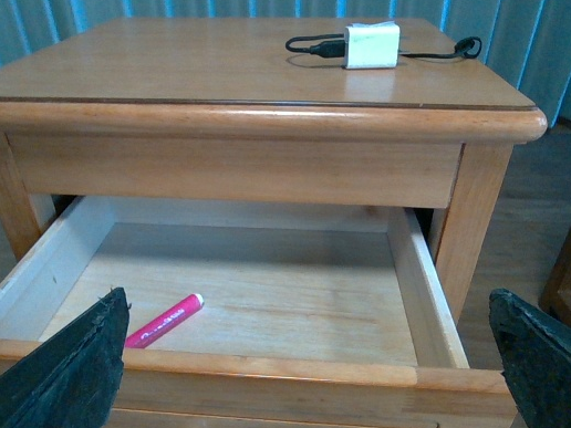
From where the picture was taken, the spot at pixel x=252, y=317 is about 421mm away.
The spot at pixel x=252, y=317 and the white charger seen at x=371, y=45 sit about 276mm from each other.
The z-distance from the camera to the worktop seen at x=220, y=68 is 416mm.
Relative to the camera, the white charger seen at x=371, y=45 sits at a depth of 400mm.
